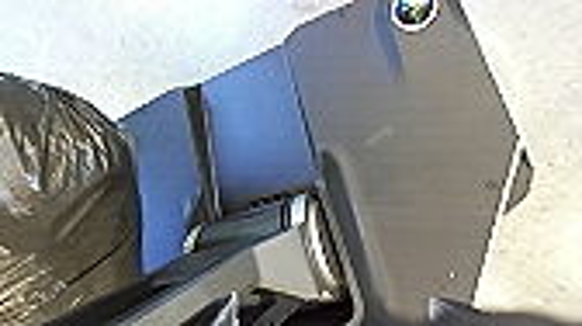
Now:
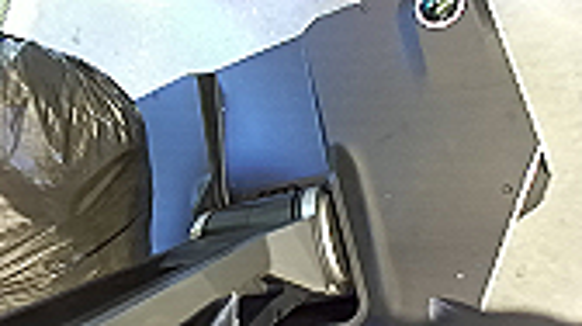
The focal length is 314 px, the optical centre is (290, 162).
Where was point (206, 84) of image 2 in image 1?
[192, 98]
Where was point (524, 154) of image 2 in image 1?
[505, 150]
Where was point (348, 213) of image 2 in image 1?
[337, 217]
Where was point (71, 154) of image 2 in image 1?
[48, 181]
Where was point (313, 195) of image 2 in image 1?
[302, 202]
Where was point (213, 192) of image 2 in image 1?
[205, 204]
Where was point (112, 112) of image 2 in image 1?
[91, 137]
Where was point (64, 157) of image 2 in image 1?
[41, 185]
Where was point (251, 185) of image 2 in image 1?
[243, 195]
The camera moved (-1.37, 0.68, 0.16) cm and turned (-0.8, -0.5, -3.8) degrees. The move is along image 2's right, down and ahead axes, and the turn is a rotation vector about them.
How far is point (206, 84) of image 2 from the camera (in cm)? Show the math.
In image 1: (192, 98)
Lens distortion: small
With the camera's turn undone = (192, 98) rotated by (0.8, 0.5, 3.8) degrees = (199, 87)
Parallax in x = 199 - 206 = -7 px, too small to triangulate
Depth by eye ≈ 53.3 cm
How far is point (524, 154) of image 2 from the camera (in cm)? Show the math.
In image 1: (505, 150)
Lens distortion: small
With the camera's turn undone = (505, 150) rotated by (0.8, 0.5, 3.8) degrees = (510, 160)
Parallax in x = 510 - 524 = -14 px
Pixels from centre = 510 - 290 = 220 px
Depth = (focal length · move right - pixels from centre · move ahead) / parallax = (314 · (-1.37) - 220 · 0.16) / (-14) = (-430.18 - 35.2) / (-14) = -465.38 / (-14) = 33.2 cm
